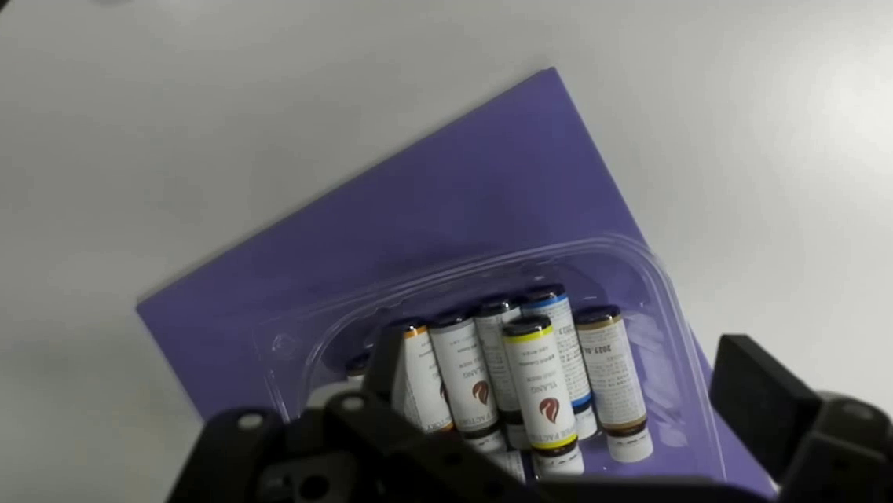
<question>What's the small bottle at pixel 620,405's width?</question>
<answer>roughly 2.3cm</answer>
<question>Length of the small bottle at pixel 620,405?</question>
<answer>roughly 8.3cm</answer>
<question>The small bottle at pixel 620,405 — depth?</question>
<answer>roughly 29.1cm</answer>
